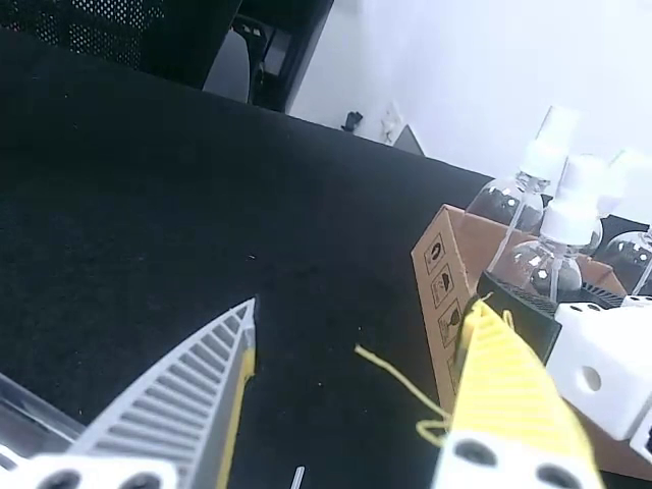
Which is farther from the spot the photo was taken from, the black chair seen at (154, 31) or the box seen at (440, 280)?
The black chair.
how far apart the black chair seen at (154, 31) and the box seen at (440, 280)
39.9 centimetres.
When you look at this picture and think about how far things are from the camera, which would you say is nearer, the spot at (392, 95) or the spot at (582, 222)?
The spot at (582, 222).
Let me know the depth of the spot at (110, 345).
22.7 centimetres.
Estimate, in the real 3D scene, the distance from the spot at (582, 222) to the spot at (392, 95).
144.0 centimetres.
